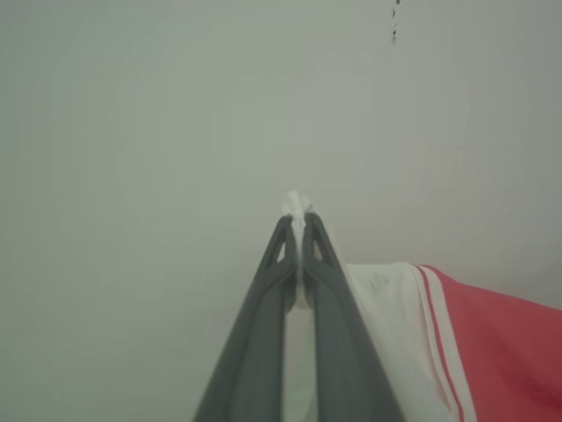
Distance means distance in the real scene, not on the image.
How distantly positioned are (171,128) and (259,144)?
3.59 inches

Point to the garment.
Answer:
(513,352)

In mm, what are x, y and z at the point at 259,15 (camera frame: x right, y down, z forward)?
(-23, -204, 293)

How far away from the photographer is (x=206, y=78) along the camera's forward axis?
0.300 meters

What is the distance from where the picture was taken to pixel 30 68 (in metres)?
0.284

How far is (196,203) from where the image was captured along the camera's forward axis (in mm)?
332

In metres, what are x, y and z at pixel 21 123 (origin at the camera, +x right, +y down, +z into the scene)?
(-0.252, -0.085, 0.294)

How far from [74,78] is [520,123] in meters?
0.503

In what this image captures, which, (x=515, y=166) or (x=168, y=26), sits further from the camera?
(x=515, y=166)

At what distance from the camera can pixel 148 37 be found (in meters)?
0.287

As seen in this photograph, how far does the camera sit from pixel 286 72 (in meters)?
0.304

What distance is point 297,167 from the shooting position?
330 millimetres

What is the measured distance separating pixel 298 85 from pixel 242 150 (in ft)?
0.308

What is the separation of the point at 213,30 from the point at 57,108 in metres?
0.172

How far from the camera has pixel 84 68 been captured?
288 mm

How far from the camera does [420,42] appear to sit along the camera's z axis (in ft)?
0.908
